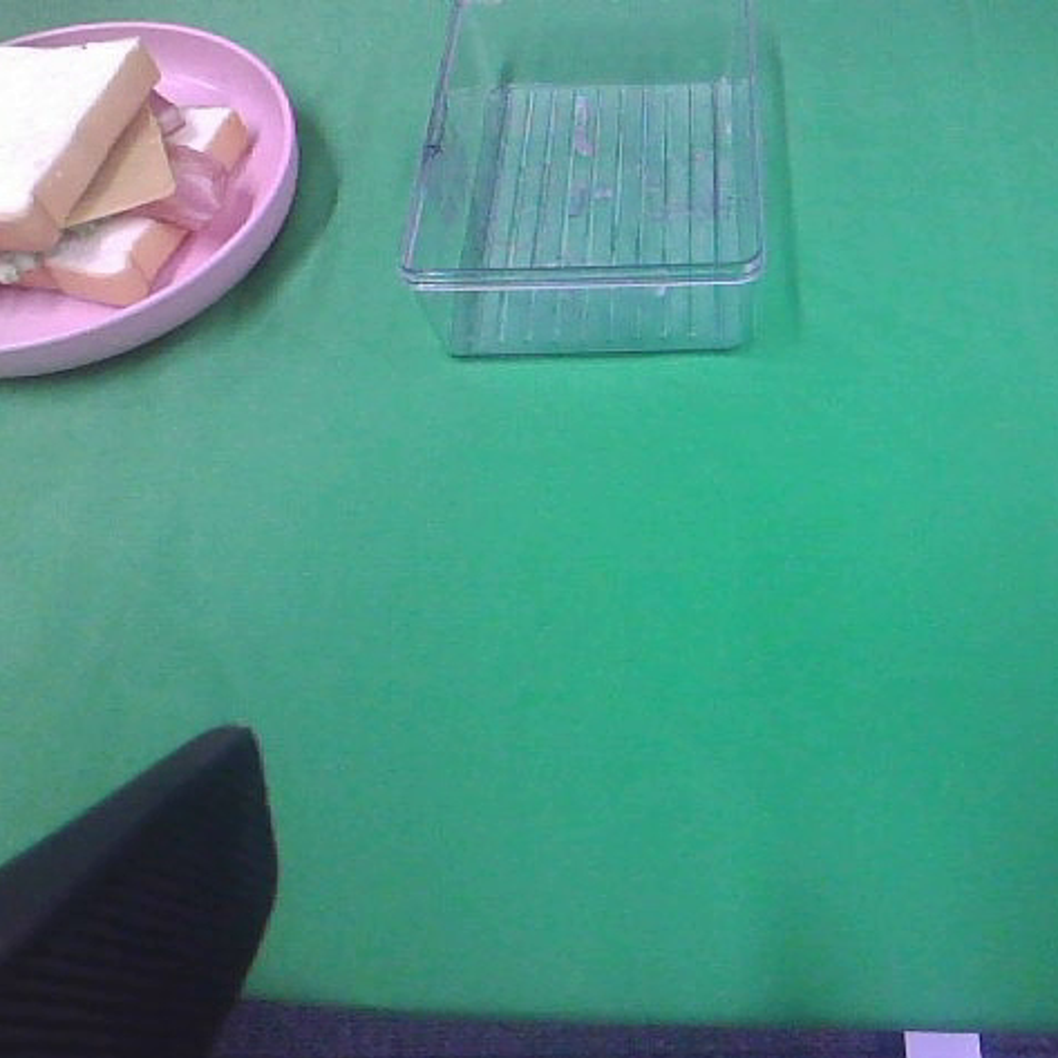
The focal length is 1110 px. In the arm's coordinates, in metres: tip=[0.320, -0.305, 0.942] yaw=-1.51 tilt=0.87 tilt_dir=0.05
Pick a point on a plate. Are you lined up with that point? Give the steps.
Plate: at (19, 334)
Where the gripper would land, going straight down: (652, 986)
Gap right in the image ≈ -0.251 m
Gap up in the image ≈ 0.242 m
Image right, in the arm's axes = (cos(yaw), sin(yaw)) = (cos(-1.51), sin(-1.51)) = (0.061, -0.998)
Image up, in the arm's axes = (-sin(yaw), cos(yaw)) = (0.998, 0.061)
Move = gap right × image right + gap up × image up = -0.251 × (0.061, -0.998) + 0.242 × (0.998, 0.061) = (0.226, 0.265) m
Target = tip + move = (0.320, -0.305) + (0.226, 0.265) = (0.546, -0.040) m
Distance to move = √(0.226² + 0.265²) = 0.348 m
Lined up (within 0.02 m)? 0.348 ≥ 0.02, so no
